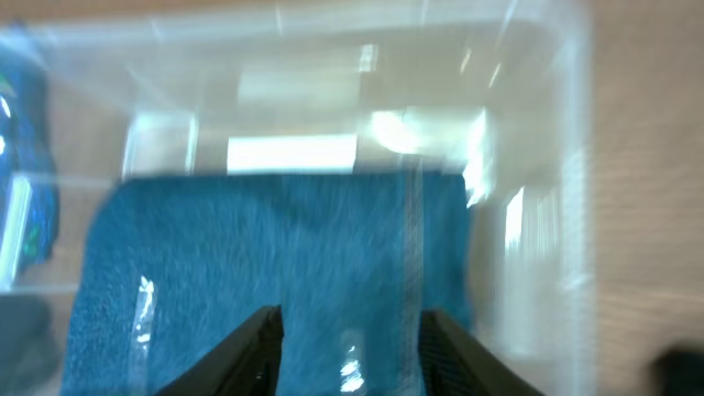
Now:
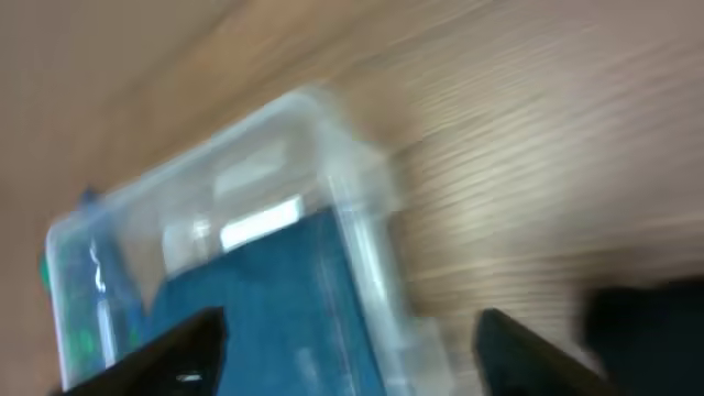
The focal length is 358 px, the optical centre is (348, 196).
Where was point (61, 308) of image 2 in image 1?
out of view
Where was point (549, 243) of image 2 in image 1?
[640, 276]
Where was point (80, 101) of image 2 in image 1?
out of view
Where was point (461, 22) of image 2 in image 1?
[619, 15]
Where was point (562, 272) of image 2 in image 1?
[644, 310]
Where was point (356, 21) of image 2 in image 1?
out of view
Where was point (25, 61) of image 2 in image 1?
out of view
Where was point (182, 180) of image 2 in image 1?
[239, 43]
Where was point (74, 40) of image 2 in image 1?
out of view
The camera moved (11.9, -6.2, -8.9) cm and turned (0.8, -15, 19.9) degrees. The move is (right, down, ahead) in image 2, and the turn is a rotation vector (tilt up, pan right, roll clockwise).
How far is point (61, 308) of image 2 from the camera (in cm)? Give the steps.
Same point in image 1: out of view, so can't triangulate
Estimated depth: about 54.9 cm
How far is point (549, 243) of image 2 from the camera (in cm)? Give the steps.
Same point in image 1: (640, 276)
Lens distortion: small
Corrected for the turn = (640, 276) rotated by (-0.8, 15, -19.9) degrees = (860, 150)
Shift in x = 860 - 549 = 311 px
Pixels from centre = 860 - 348 = 512 px
Depth = (focal length * move right - pixels from centre * move ahead) / shift = (358 * 11.9 - 512 * (-8.9)) / 311 = (4260.2 - (-4556.8)) / 311 = 8817 / 311 = 28.4 cm
